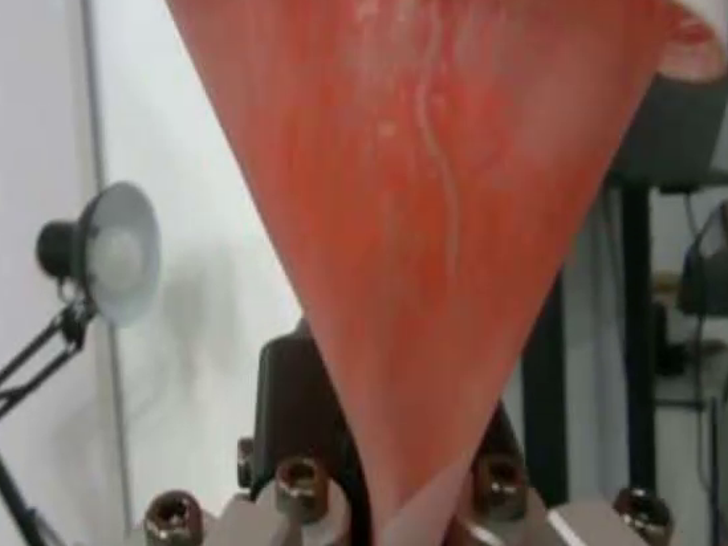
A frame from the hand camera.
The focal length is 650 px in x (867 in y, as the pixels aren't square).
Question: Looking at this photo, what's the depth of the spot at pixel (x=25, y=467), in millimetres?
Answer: The spot at pixel (x=25, y=467) sits about 1035 millimetres away.

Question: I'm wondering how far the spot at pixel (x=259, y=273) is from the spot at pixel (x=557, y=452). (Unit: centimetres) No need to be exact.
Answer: About 39 centimetres apart.

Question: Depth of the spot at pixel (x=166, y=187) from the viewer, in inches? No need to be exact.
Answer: Close to 36 inches.

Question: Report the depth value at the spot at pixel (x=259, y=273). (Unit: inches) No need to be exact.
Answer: 32 inches.

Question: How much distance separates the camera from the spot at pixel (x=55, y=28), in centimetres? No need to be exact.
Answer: The camera is 94 centimetres from the spot at pixel (x=55, y=28).

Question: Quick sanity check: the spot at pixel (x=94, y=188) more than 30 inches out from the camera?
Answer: yes

